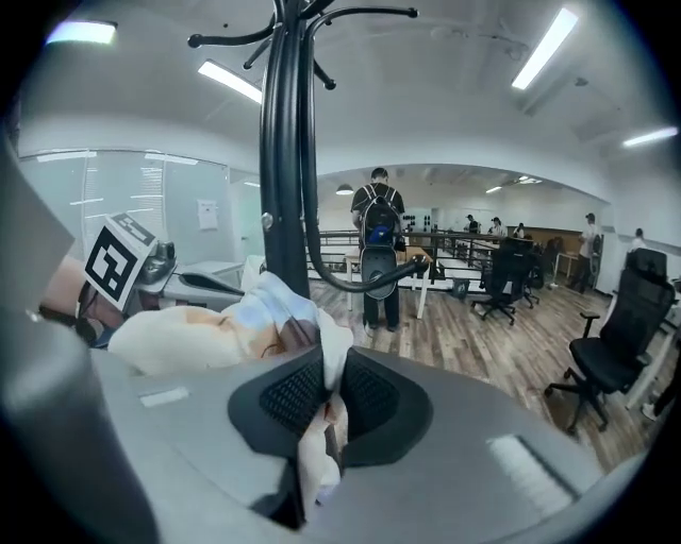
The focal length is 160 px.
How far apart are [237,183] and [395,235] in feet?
9.381

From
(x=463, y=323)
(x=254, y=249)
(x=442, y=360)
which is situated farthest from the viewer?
(x=254, y=249)

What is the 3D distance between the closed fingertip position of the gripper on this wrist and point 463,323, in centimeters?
210.6

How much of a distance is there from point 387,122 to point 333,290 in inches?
118.27

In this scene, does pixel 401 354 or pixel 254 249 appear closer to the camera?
pixel 401 354

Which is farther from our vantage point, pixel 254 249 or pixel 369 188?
pixel 254 249

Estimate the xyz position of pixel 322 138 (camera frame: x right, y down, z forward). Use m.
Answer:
(-0.284, -2.346, 2.469)

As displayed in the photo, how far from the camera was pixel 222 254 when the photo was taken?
235.7 cm

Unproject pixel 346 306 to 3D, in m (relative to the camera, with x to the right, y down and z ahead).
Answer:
(0.107, 0.551, 2.157)

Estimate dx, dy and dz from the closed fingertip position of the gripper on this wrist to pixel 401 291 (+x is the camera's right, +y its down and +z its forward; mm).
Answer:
(1044, 361, 2404)

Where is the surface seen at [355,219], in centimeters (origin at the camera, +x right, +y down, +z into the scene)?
(15.9, -43.3, 142.9)

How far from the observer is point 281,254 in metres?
0.133

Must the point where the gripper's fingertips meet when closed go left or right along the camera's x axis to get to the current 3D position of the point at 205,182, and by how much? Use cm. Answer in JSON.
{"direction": "left", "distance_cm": 201.3}

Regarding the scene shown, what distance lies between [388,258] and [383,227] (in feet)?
0.855

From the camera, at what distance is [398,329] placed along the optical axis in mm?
1581

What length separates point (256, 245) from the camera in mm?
3123

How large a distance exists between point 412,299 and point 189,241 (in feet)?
11.008

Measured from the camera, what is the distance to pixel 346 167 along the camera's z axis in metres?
2.485

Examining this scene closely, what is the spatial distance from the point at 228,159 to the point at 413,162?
3036 mm

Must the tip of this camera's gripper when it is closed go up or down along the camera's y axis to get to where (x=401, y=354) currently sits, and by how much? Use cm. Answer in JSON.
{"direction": "down", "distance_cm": 71.5}

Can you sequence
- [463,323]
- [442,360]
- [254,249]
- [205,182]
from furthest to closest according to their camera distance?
[254,249], [205,182], [463,323], [442,360]

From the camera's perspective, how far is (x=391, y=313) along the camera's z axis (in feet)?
5.125

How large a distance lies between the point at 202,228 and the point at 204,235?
103 mm

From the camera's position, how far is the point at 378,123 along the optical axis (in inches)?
82.88

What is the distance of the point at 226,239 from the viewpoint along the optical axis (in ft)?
7.834

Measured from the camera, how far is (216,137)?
1769 mm

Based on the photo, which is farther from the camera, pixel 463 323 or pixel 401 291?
pixel 401 291
